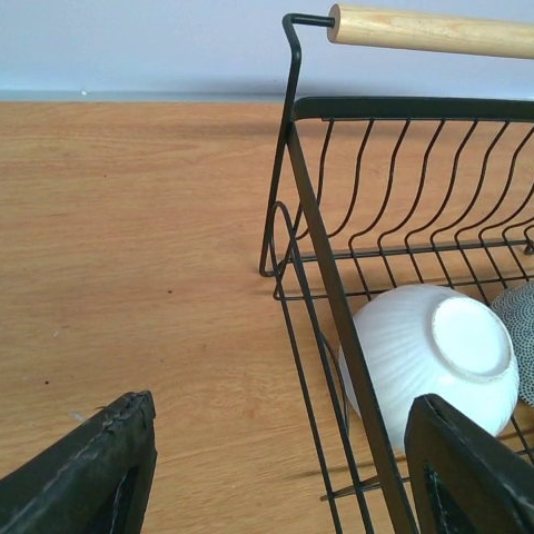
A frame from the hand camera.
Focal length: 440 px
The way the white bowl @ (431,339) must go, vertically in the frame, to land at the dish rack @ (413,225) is up.
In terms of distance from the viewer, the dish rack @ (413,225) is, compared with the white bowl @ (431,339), farther.
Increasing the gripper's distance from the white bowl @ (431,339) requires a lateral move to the left.
